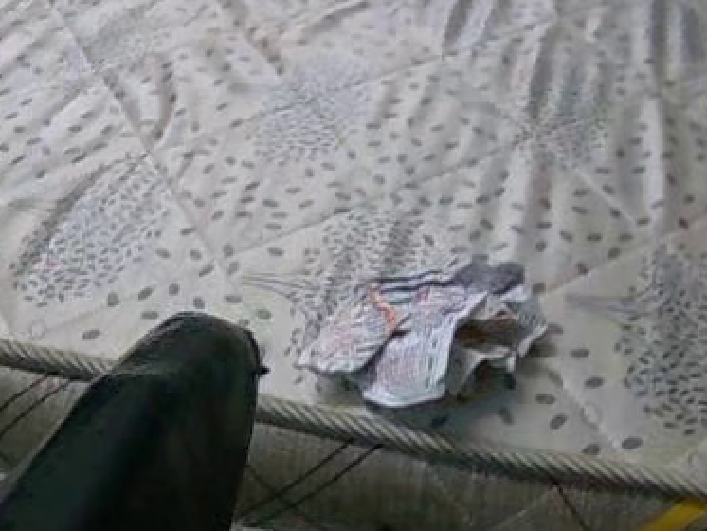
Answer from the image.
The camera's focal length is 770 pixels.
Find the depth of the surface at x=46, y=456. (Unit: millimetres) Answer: 69 millimeters.
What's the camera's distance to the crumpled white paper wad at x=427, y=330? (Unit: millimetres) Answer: 318 millimeters.
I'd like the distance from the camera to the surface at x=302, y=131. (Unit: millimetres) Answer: 461 millimeters.
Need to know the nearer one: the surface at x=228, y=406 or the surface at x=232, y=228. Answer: The surface at x=228, y=406.
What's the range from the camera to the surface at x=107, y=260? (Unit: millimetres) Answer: 402 millimeters.
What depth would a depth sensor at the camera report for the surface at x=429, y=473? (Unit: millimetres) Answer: 316 millimeters.
